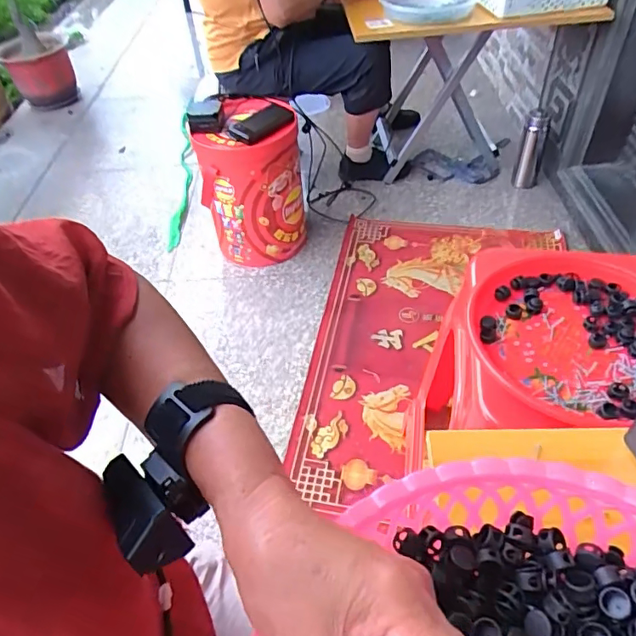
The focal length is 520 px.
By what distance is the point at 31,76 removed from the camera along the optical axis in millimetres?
1929

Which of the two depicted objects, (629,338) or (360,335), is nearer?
(629,338)

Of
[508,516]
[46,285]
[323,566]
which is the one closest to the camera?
[323,566]

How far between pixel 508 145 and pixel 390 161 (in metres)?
0.471

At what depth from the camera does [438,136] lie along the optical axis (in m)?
1.816

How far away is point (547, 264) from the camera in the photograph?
2.020 feet

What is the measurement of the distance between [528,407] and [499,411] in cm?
2.8

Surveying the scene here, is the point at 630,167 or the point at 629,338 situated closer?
the point at 629,338

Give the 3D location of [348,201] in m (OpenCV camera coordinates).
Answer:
(0.093, -0.359, 1.584)

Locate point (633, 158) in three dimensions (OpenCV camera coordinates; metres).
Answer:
(0.866, -0.438, 1.420)

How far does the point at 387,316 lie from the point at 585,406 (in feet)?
2.439

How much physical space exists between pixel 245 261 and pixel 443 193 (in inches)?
25.52

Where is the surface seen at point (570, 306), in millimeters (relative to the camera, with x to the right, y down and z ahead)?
(289, -13, 591)

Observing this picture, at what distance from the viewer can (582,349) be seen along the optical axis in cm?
54.8

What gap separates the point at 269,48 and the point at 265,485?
127.6 cm

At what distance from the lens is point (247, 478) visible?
0.789 feet

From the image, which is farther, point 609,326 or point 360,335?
point 360,335

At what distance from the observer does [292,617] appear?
0.665ft

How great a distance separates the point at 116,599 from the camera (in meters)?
0.273

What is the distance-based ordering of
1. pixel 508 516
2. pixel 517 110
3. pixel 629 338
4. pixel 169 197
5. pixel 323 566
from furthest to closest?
pixel 517 110 > pixel 169 197 > pixel 629 338 > pixel 508 516 > pixel 323 566

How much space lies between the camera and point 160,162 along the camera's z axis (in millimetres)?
1753

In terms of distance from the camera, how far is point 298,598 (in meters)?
0.204

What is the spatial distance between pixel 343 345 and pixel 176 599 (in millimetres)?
878
